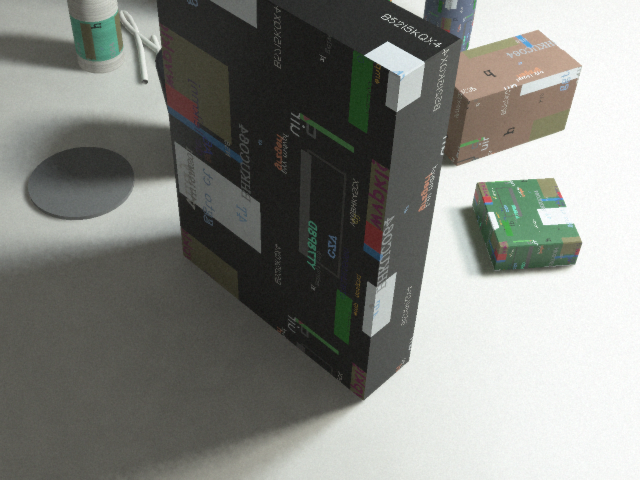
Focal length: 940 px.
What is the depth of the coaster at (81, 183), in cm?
83.3
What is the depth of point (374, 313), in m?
0.62
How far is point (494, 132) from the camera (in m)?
0.88
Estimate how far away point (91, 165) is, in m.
0.86
